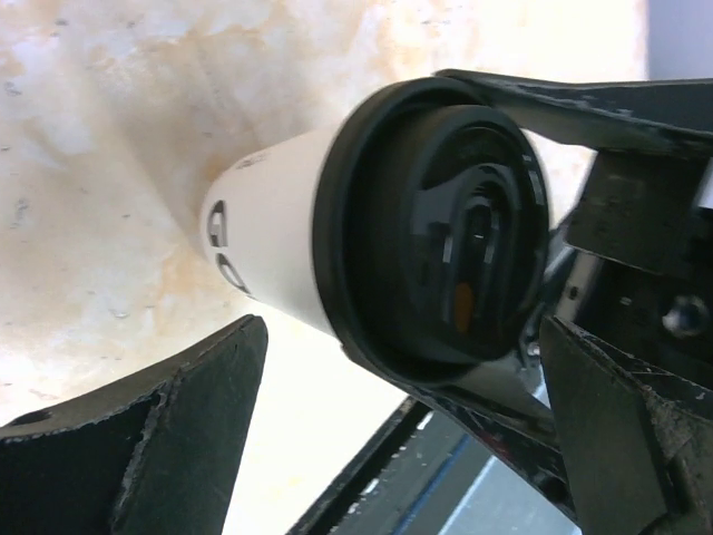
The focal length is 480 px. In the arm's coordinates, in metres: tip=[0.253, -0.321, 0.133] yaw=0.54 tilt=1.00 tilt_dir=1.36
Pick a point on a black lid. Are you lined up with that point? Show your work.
Black lid: at (430, 227)
Going straight down, the gripper lands at: (222, 273)
Error right in the picture ≈ -0.010 m (as if seen from straight overhead; perspective puts the point's pixel right of the landing spot)
Error up in the picture ≈ 0.034 m
Picture right, in the arm's axes = (cos(yaw), sin(yaw)) = (cos(0.54), sin(0.54)) = (0.858, 0.514)
Picture up, in the arm's axes = (-sin(yaw), cos(yaw)) = (-0.514, 0.858)
Move = error right × picture right + error up × picture up = -0.010 × (0.858, 0.514) + 0.034 × (-0.514, 0.858) = (-0.026, 0.024) m
Target = tip + move = (0.253, -0.321) + (-0.026, 0.024) = (0.227, -0.297) m
Length of the move = √((-0.026)² + 0.024²) = 0.035 m
Lined up (within 0.02 m)? 0.035 ≥ 0.02, so no
